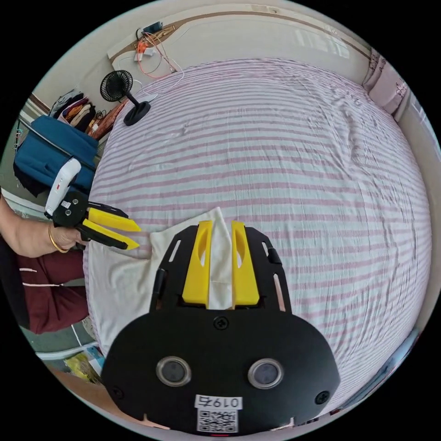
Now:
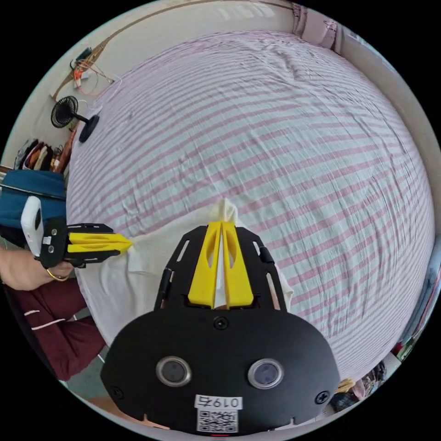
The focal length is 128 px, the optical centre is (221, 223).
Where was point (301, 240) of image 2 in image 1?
hidden
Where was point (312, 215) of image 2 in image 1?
[300, 307]
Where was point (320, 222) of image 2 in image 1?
[304, 313]
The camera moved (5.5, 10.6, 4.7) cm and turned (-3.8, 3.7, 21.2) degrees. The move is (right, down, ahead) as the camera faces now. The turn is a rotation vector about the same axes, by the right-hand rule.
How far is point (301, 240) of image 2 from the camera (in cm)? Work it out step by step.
Match in image 1: hidden, so can't triangulate
Depth by eye ≈ 18.2 cm
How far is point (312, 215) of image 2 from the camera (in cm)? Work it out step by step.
Match in image 1: (300, 307)
Lens distortion: too large to triangulate
Depth by eye ≈ 17.9 cm
